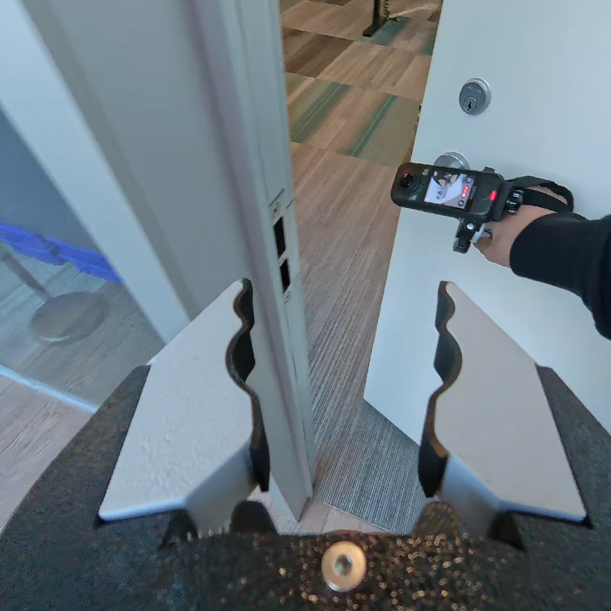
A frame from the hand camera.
Not the pixel distance, the real one: how far is point 515,246 from point 275,118? In cm, please.
Answer: Approximately 25.7cm
please estimate depth for point 515,246
In cm, please.
Answer: Approximately 33.2cm
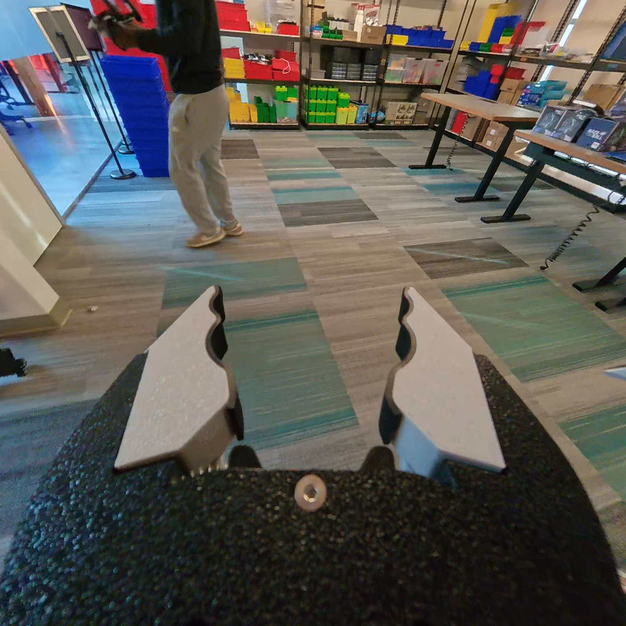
Not the pixel distance, the real one: how far is point 109,229 from point 280,421? In cm, please.
Answer: Approximately 213.2cm
please estimate depth for point 534,41
In cm, please.
Answer: Approximately 376.4cm
